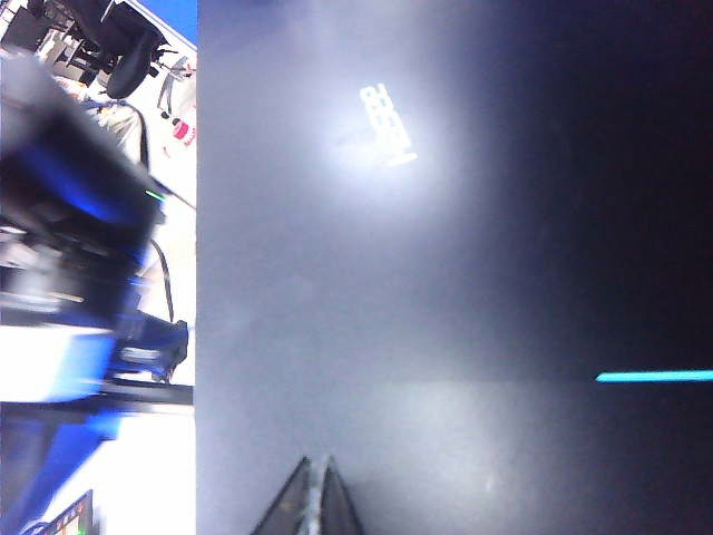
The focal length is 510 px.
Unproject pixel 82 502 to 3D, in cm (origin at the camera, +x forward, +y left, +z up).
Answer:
(51.5, 28.4, -24.0)

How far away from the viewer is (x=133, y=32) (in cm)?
300.6

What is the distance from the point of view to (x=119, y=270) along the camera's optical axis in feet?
0.802

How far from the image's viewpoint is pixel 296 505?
3.24 inches

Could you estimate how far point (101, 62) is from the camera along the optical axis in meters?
3.324

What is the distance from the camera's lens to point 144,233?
25.8 cm

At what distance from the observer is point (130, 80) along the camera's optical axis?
10.059 feet

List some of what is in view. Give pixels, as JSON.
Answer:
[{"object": "white logo", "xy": [387, 126]}]

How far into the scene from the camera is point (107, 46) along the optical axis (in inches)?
123.28

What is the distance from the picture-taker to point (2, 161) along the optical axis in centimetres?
20.7
